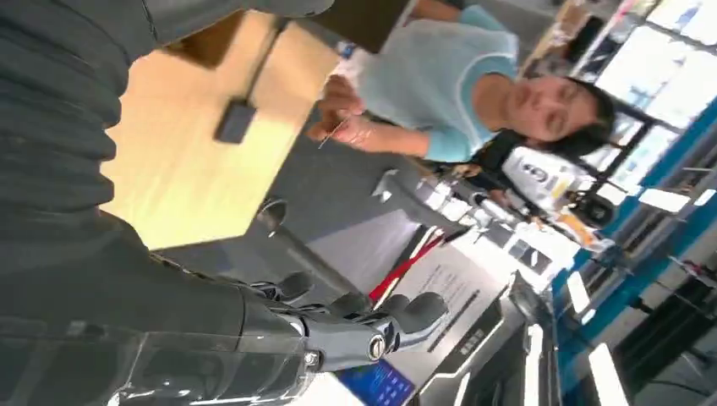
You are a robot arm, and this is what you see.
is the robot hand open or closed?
it looks open
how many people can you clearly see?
just one
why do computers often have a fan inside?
the fan moves air over hot parts so they don't overheat.
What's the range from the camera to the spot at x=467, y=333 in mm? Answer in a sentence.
The spot at x=467, y=333 lies at roughly 6236 mm from the camera.
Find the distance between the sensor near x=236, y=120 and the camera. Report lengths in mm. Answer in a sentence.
Seen from the camera, the sensor near x=236, y=120 lies at a depth of 568 mm.
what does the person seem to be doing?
holding a small thin object in their hands
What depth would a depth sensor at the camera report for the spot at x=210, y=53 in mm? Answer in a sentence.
The spot at x=210, y=53 appears at a camera distance of 332 mm.
